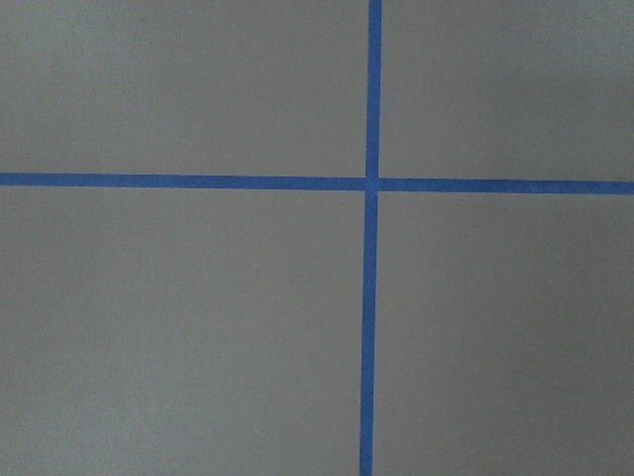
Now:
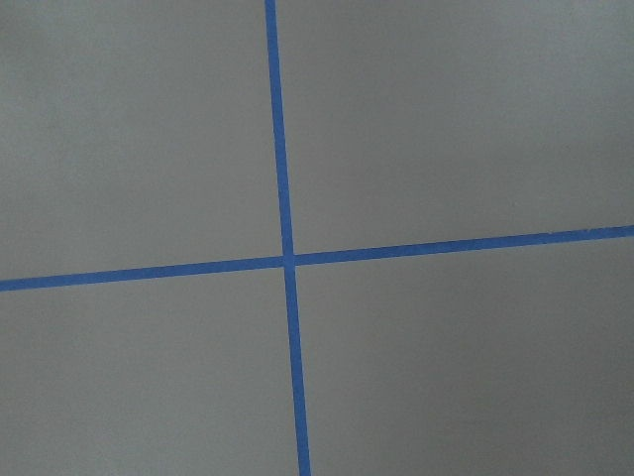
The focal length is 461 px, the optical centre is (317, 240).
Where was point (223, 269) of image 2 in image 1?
[293, 186]
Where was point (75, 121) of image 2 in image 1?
out of view
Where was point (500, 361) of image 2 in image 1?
[602, 323]
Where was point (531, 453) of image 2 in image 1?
[620, 427]
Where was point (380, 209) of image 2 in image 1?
[487, 134]
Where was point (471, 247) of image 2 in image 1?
[588, 189]
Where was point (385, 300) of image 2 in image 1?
[480, 242]
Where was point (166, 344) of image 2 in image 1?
[221, 266]
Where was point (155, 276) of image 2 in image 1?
[213, 186]
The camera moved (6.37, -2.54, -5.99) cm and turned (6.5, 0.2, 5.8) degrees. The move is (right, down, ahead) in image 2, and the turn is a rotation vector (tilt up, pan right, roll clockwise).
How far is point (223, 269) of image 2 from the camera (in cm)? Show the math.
Same point in image 1: (293, 186)
Lens distortion: small
Without the rotation = (293, 186) rotated by (-6.5, -0.2, -5.8) degrees = (289, 241)
Shift in x = 289 - 223 = 66 px
Pixels from centre = 289 - 317 = -28 px
Depth = (focal length * move right - pixels from centre * move ahead) / shift = (461 * 6.37 - (-28) * (-5.99)) / 66 = (2936.57 - 167.72) / 66 = 2768.85 / 66 = 42.0 cm
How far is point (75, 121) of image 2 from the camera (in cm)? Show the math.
Same point in image 1: out of view, so can't triangulate
Depth ~ 43.3 cm
